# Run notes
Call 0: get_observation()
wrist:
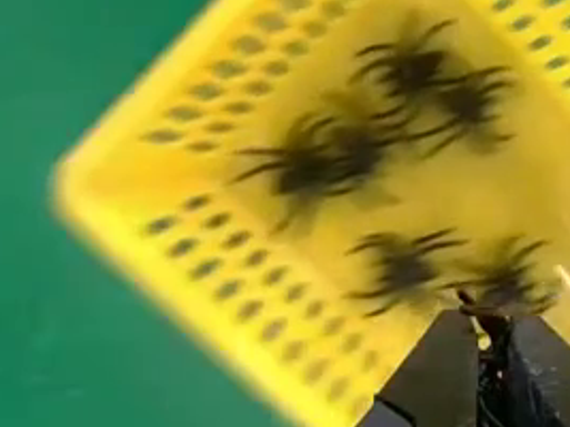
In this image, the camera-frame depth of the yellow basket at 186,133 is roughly 17 centimeters.
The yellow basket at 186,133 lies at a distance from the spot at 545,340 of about 11 centimeters.
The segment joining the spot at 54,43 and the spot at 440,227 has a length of 12 centimeters.
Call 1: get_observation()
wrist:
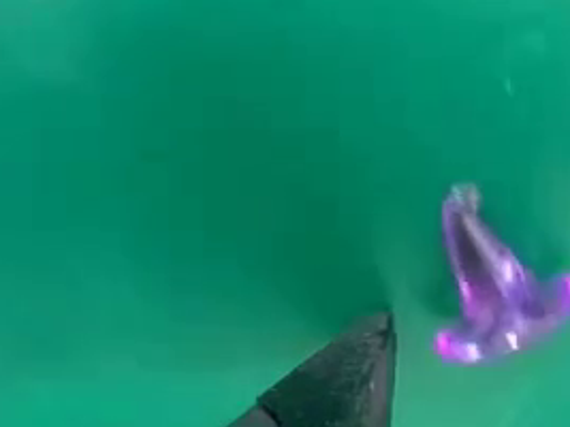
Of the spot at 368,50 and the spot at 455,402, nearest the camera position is the spot at 368,50.
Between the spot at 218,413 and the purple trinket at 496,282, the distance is 5 centimeters.
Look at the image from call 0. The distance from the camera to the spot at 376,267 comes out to 20 centimeters.
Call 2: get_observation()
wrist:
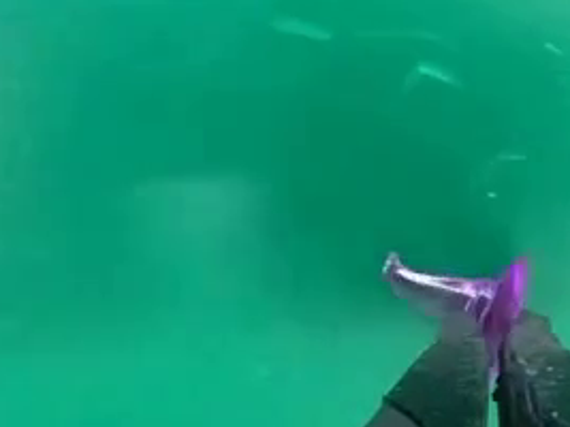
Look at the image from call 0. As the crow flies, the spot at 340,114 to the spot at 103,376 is 10 centimeters.
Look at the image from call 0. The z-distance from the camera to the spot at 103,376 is 22 centimeters.
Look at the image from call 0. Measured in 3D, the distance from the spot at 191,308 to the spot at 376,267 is 6 centimeters.
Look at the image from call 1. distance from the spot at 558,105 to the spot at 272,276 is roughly 5 centimeters
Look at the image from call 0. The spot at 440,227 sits 20 centimeters from the camera.
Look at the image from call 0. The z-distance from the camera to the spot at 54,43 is 21 centimeters.
